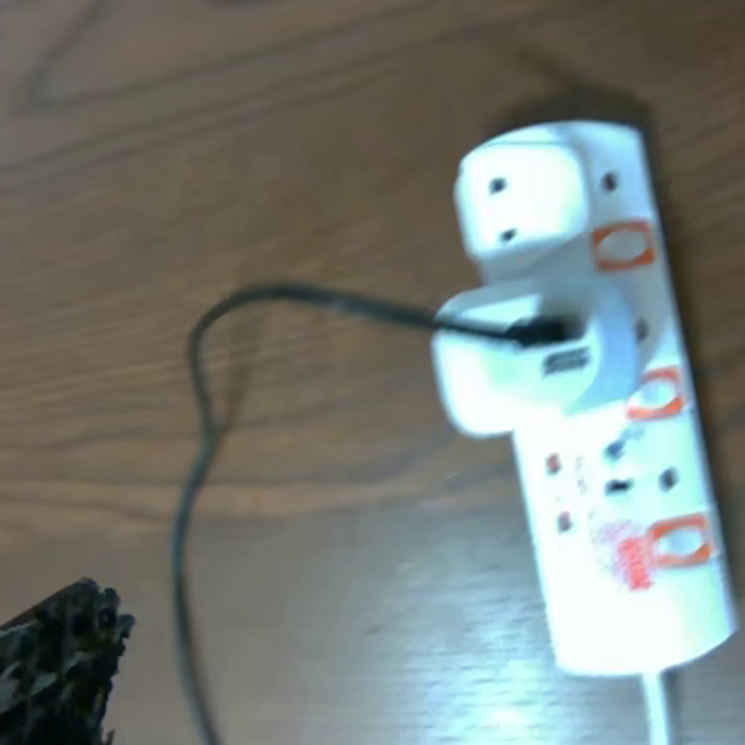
The side-to-side move that centers the gripper on the white adapter at (586,396) is 52 mm to the right.
The forward distance from the fingertips along the gripper's axis to the white adapter at (586,396) is 122 mm.
